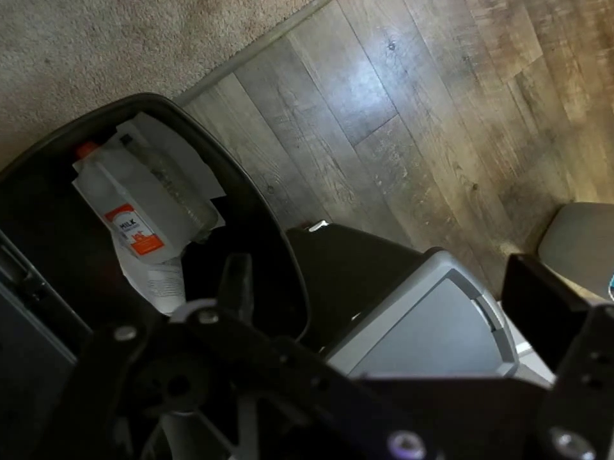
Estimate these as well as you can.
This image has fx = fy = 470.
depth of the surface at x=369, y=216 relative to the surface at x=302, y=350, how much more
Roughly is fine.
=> In this image, the surface at x=369, y=216 is behind the surface at x=302, y=350 by roughly 1212 mm.
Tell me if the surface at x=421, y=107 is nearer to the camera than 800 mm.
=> no
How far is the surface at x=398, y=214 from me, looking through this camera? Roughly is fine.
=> The camera's distance to the surface at x=398, y=214 comes out to 1336 mm.
